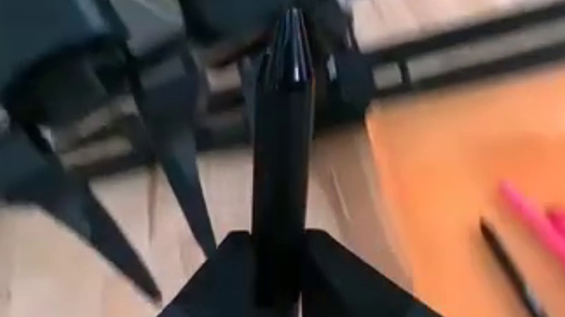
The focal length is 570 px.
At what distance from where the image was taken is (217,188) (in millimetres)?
538

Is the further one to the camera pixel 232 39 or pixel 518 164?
pixel 518 164

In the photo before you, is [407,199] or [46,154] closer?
[46,154]

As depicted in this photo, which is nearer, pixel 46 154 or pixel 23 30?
pixel 23 30

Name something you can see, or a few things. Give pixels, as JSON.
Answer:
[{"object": "dark pen", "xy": [278, 143]}]

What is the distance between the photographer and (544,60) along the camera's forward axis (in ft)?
1.829

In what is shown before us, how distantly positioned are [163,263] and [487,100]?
339mm

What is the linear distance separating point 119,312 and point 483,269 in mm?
296

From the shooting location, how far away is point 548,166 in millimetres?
497

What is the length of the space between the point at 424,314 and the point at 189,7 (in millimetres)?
171

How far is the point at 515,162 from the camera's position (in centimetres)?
50.5

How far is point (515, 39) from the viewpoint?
588 millimetres

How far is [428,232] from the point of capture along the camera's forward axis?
0.475 m

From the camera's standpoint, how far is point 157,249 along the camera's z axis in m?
0.503

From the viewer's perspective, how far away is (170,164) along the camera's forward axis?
0.206 m

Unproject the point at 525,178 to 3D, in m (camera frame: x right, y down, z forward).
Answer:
(0.202, 0.017, 0.494)

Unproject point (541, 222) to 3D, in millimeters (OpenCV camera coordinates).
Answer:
(200, 49, 458)

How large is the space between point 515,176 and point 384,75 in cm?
16.3
